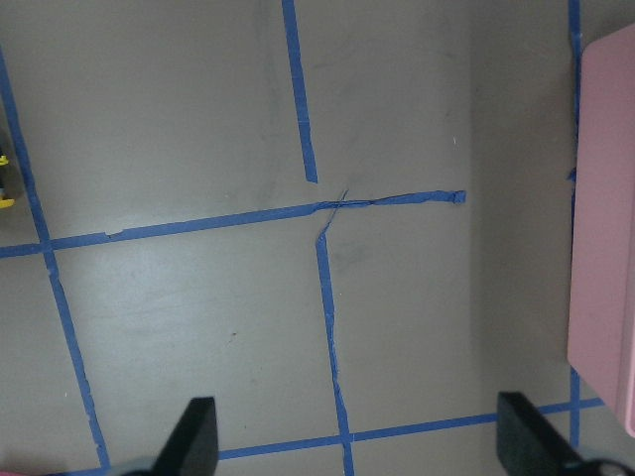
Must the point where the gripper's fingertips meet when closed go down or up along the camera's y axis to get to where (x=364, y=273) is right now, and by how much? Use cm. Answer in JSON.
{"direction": "up", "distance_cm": 2.7}

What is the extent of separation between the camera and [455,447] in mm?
470

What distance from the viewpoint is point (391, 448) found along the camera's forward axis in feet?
1.534

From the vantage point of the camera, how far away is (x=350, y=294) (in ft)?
1.406

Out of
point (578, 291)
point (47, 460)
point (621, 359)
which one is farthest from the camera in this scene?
point (47, 460)

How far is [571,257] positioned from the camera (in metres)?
0.426

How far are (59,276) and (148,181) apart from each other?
12.2 centimetres

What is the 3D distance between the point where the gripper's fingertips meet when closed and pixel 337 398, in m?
0.308

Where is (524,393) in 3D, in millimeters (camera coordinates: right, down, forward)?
(205, 153, 458)

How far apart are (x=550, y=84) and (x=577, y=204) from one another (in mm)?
108

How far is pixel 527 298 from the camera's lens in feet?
1.429

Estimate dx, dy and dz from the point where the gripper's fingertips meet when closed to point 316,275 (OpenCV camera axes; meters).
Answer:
(-0.015, -0.025, 0.263)

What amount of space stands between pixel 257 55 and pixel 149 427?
365 mm

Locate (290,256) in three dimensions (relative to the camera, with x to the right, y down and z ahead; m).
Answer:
(-0.026, 0.015, 0.418)

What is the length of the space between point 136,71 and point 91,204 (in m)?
0.120

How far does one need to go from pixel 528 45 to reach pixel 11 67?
1.404ft

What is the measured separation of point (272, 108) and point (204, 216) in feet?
0.364

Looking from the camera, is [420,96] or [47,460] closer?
[420,96]

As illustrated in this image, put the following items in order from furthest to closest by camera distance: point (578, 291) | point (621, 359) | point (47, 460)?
1. point (47, 460)
2. point (578, 291)
3. point (621, 359)

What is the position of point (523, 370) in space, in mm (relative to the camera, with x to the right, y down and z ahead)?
(201, 129, 452)

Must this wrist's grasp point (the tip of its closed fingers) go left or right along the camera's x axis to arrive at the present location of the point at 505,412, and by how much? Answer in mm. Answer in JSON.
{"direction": "right", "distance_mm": 44}

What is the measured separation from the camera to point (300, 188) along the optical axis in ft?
1.329

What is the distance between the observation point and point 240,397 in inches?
17.68

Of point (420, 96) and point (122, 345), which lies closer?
point (420, 96)

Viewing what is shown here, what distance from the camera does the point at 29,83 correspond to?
378 millimetres

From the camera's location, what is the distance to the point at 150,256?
41.4 cm
